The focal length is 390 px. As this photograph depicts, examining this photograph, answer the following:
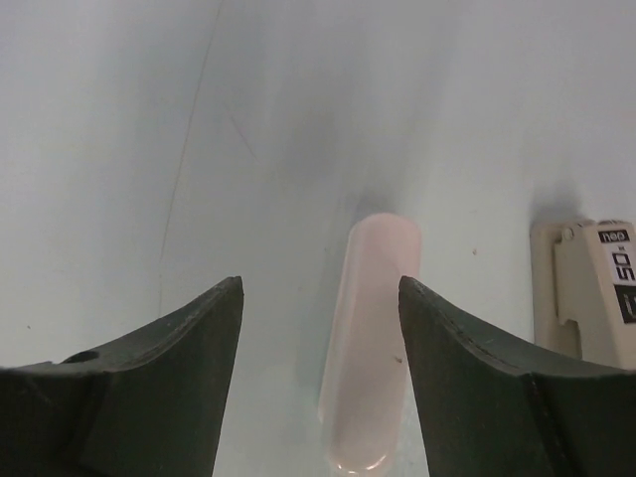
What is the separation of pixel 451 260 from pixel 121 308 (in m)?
0.168

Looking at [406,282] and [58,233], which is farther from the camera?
[58,233]

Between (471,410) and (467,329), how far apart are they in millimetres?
20

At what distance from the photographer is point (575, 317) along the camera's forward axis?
177mm

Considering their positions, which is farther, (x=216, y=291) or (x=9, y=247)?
(x=9, y=247)

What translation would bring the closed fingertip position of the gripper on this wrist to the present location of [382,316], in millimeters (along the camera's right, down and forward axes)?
(25, 13, 6)

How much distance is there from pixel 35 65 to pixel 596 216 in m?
0.296

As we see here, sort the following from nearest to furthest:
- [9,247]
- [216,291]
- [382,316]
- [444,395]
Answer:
[444,395]
[216,291]
[382,316]
[9,247]

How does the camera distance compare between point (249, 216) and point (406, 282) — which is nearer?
point (406, 282)

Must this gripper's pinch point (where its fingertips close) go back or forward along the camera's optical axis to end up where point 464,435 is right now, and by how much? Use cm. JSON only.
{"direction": "back", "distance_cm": 6.8}

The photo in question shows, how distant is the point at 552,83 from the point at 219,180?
17.8 cm

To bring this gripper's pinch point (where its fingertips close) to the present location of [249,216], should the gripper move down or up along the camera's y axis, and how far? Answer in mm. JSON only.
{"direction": "up", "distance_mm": 29}

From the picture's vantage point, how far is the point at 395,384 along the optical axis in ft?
0.497

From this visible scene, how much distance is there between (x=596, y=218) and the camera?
20.0 cm

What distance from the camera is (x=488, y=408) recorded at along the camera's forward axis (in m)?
0.070

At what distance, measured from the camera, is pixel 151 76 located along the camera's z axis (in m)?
0.193

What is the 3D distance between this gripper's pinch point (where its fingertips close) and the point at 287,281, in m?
0.049

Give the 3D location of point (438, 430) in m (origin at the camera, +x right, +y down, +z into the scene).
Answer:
(0.030, 0.049, 0.100)

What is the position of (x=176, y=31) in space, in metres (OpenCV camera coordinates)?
(-0.074, -0.106, 0.194)

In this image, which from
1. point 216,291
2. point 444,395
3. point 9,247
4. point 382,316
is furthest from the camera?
point 9,247

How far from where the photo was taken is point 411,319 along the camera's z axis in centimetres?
12.9

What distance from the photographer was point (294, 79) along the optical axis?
0.642 feet

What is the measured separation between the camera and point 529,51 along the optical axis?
19.9cm

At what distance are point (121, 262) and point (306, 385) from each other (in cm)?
11.1

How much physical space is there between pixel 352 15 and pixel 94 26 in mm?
130

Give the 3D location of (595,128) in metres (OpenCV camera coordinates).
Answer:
(0.142, -0.059, 0.200)

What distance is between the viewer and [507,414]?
0.206 ft
